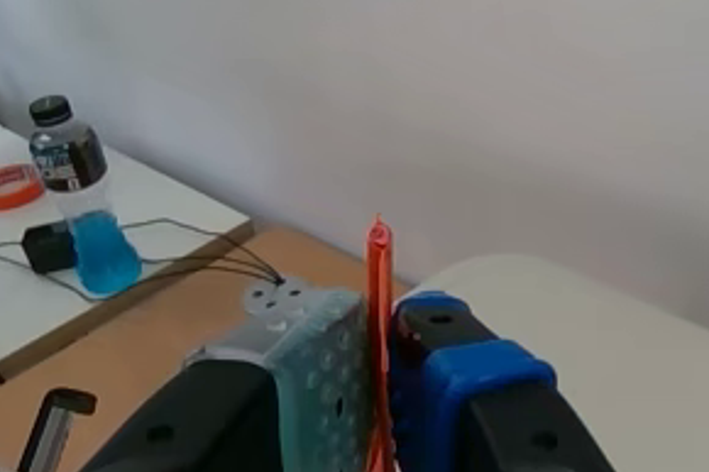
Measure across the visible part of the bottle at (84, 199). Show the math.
Physical size ≈ 22.6 cm
Edge pixels: (46, 99), (120, 290)
Apparent size = √((120 - 46)² + (290 - 99)²) = 205 px
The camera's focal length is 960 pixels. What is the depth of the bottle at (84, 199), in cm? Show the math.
Distance from the camera = focal length · physical size / apparent size = 960 · 22.6 / 205 = 105.8 cm
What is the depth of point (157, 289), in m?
1.10
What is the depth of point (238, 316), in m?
1.04
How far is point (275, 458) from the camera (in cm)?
10.2
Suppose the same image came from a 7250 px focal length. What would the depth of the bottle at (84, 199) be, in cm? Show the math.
Distance from the camera = focal length · physical size / apparent size = 7250 · 22.6 / 205 = 799.3 cm
